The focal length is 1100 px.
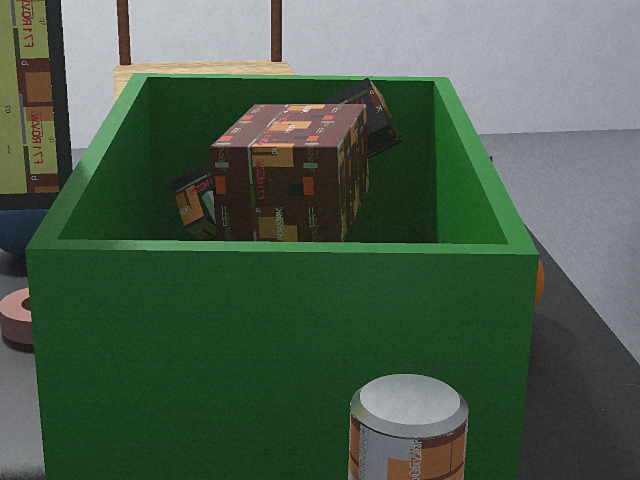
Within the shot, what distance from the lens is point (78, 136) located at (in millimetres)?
3608

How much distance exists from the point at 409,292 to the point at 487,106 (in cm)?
333.8

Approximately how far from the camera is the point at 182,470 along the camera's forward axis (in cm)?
60.4

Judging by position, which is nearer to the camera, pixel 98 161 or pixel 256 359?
pixel 256 359

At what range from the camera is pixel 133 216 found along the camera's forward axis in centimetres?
82.7

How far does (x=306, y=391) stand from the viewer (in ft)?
1.92

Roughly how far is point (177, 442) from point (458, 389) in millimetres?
155

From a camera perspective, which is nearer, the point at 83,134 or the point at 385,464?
the point at 385,464

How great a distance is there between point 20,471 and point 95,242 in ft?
0.61

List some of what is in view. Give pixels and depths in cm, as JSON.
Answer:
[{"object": "box", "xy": [291, 173], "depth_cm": 69.7}]

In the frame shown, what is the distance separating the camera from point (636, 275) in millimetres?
2729

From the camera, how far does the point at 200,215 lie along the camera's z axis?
2.814ft

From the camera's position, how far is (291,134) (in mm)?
720

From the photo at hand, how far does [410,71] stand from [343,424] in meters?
3.22

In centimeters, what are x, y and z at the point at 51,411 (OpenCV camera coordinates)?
(-14.4, 9.2, 58.9)

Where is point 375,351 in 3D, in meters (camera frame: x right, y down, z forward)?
(0.029, 0.059, 0.578)

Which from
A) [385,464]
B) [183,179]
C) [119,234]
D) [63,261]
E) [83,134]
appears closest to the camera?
[385,464]

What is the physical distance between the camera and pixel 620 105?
391.2 centimetres
